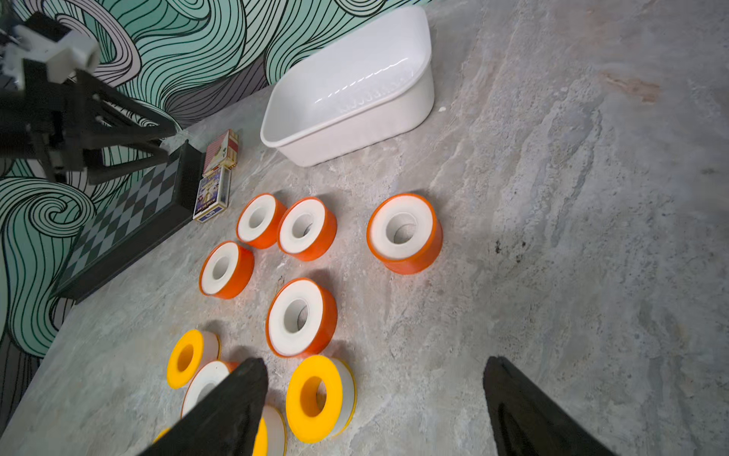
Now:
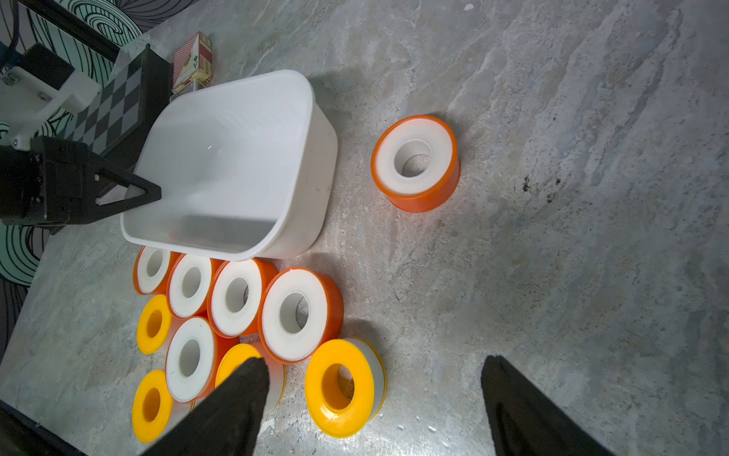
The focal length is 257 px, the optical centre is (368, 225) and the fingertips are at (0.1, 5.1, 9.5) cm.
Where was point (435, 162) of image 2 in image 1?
[420, 230]
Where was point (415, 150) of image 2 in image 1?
[403, 221]
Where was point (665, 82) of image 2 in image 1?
[597, 163]
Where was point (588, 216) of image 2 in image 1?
[551, 273]
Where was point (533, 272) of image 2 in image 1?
[511, 326]
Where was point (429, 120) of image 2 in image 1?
[413, 197]
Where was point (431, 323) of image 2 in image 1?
[424, 379]
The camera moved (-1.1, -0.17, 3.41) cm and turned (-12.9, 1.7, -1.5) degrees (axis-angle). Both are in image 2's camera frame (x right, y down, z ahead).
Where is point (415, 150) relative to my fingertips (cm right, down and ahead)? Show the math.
Match in image 1: (403, 221)
Lens distortion: small
Corrected for the turn = (403, 221) rotated by (12.9, -1.7, 1.5) degrees = (397, 163)
Parallax in x = 397 - 415 = -18 px
Pixels from centre = 397 - 368 = 29 px
Depth = (focal length * move right - pixels from centre * move ahead) / parallax = (257 * (-1.1) - 29 * 3.41) / (-18) = (-282.7 - 98.89) / (-18) = -381.59 / (-18) = 21.2 cm
Right of the camera ~ 3.8 cm
Down from the camera ~ -5.8 cm
Offset = (right, down, depth) - fingertips = (3.8, -5.8, 21.2) - (0.1, 5.1, 9.5) = (3.7, -10.9, 11.7) cm
Is that point where the fingertips would close? no
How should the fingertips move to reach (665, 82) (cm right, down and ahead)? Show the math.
Match in image 1: (597, 163)
Lens distortion: small
Corrected for the turn = (597, 163) rotated by (12.9, -1.7, 1.5) degrees = (604, 106)
Parallax in x = 604 - 665 = -61 px
Pixels from centre = 604 - 368 = 236 px
Depth = (focal length * move right - pixels from centre * move ahead) / parallax = (257 * (-1.1) - 236 * 3.41) / (-61) = (-282.7 - 804.76) / (-61) = -1087.46 / (-61) = 17.8 cm
Right of the camera ~ 20.7 cm
Down from the camera ~ -9.2 cm
Offset = (right, down, depth) - fingertips = (20.7, -9.2, 17.8) - (0.1, 5.1, 9.5) = (20.6, -14.3, 8.3) cm
Is that point where the fingertips would close? no
